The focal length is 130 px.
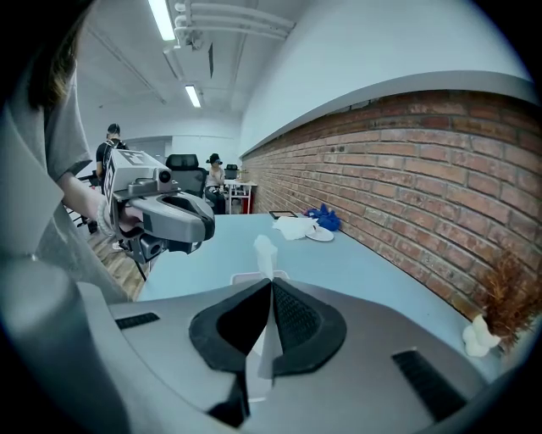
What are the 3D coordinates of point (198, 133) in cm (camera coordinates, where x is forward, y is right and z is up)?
(359.5, -255.9, 284.8)

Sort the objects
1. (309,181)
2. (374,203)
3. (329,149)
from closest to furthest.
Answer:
1. (374,203)
2. (329,149)
3. (309,181)

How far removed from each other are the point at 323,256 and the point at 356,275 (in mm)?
129

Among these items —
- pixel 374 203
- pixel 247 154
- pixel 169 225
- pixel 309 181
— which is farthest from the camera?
pixel 247 154

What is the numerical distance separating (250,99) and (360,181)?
3583 millimetres

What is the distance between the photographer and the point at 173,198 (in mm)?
146

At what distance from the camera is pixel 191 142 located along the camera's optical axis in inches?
143.21

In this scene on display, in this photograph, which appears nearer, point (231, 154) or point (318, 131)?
point (318, 131)

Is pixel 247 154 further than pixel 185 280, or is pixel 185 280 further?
pixel 247 154

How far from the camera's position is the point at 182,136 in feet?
11.357

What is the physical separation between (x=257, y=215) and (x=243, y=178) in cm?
203.2

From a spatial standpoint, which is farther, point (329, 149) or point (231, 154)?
point (231, 154)

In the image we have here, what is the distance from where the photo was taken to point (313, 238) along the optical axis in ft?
1.737

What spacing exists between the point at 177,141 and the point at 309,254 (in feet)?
17.537

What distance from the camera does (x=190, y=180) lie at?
1.211 metres

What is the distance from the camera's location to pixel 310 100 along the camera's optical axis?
0.621m

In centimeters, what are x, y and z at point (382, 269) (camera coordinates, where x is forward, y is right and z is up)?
(36.3, 39.8, -19.3)

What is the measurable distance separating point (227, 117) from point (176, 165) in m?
3.896

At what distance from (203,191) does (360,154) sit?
1.429 metres

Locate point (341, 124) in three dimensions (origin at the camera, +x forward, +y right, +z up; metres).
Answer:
(0.585, 0.391, 0.524)

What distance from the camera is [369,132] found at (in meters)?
0.448

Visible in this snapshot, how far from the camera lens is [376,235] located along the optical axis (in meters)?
0.465

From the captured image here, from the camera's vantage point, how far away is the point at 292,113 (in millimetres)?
828
